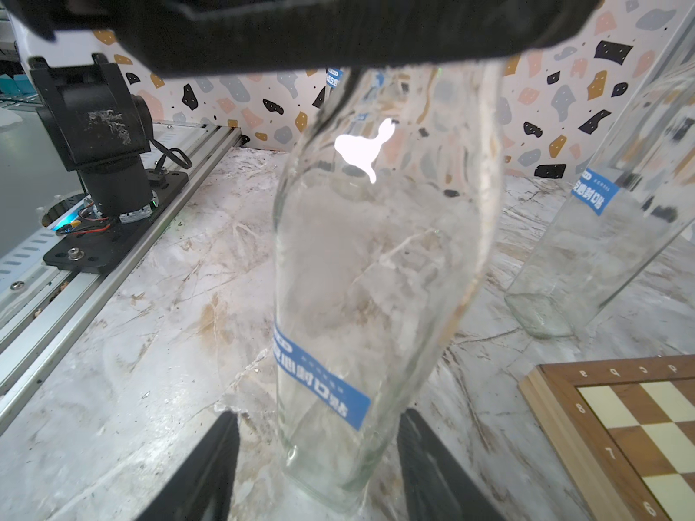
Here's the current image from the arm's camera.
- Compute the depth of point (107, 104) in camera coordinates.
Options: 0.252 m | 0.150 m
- 0.252 m
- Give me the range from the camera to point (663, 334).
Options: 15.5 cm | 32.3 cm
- 32.3 cm
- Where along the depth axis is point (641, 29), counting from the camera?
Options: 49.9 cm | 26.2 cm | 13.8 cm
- 49.9 cm
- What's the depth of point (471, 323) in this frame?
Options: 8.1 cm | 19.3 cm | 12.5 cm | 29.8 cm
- 29.8 cm
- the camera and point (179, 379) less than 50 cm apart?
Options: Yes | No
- Yes
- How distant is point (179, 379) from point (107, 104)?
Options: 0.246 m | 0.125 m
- 0.246 m
